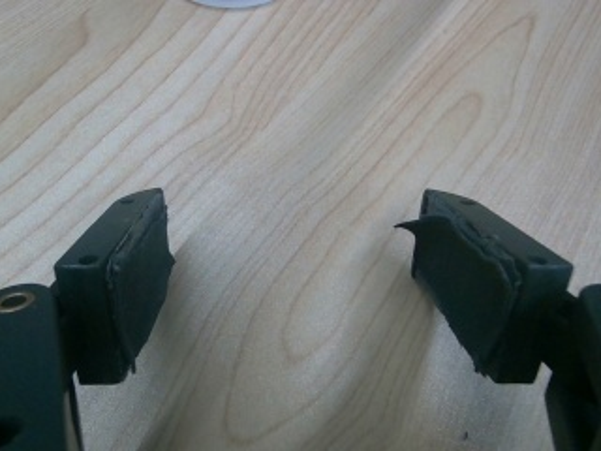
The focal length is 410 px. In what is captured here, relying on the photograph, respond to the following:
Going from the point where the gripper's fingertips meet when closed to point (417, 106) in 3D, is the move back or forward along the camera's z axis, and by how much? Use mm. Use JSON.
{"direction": "forward", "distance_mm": 22}

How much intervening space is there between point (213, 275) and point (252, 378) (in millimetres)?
27

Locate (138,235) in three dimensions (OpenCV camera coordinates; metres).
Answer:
(-0.031, 0.002, 0.075)

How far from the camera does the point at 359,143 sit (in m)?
0.126

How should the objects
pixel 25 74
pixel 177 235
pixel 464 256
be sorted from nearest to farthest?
pixel 464 256 → pixel 177 235 → pixel 25 74

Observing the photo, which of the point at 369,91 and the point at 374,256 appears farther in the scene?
the point at 369,91

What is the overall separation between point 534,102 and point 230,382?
128mm

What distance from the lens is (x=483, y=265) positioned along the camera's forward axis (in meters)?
0.076

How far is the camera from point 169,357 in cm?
9.3

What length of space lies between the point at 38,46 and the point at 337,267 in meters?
0.127

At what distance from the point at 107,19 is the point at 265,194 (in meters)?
0.093

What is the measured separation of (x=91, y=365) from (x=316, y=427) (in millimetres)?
50

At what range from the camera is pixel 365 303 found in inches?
4.08

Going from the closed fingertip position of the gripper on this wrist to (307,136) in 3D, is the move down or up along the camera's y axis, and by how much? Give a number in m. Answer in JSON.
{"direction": "up", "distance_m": 0.029}

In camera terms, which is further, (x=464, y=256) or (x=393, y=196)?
(x=393, y=196)

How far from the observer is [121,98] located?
126 mm

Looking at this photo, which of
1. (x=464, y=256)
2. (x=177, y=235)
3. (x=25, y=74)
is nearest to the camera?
(x=464, y=256)

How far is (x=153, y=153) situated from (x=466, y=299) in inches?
3.59

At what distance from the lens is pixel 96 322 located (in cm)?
6.5

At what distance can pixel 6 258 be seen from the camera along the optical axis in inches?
3.92

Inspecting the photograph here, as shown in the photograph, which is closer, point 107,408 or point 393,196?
point 107,408

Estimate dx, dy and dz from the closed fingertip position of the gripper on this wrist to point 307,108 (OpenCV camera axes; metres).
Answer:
(0.002, -0.039, 0.018)

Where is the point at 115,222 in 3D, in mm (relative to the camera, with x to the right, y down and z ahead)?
(-36, -1, 77)

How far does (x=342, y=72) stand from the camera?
138mm

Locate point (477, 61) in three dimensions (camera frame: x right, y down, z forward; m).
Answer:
(0.061, -0.057, 0.146)

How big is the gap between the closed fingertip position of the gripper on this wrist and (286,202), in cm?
1.0

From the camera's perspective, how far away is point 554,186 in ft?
0.408
